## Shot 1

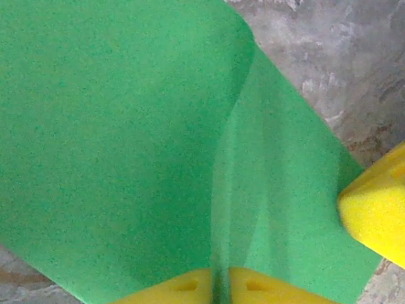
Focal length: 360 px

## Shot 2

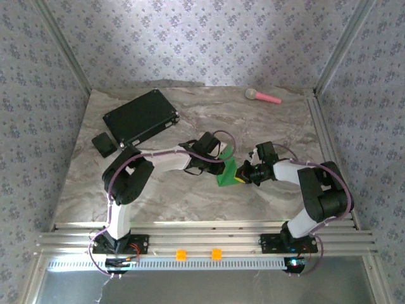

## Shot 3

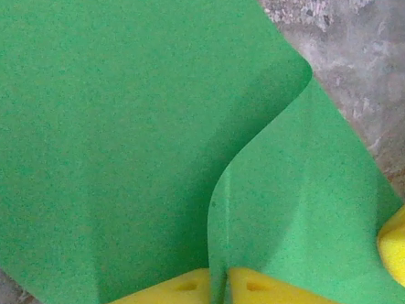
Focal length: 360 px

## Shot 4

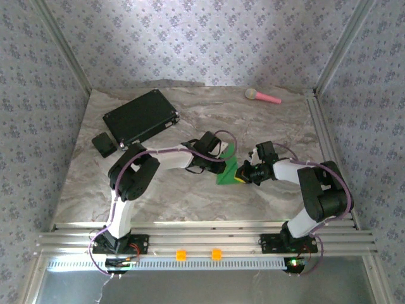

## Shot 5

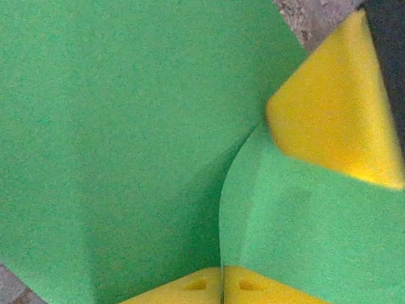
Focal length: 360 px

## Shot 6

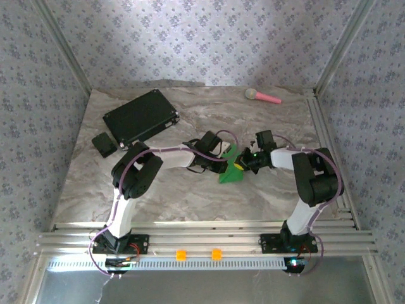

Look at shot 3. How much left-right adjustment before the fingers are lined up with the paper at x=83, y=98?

Left 3.3 cm

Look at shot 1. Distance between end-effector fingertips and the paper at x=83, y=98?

Around 6.3 cm

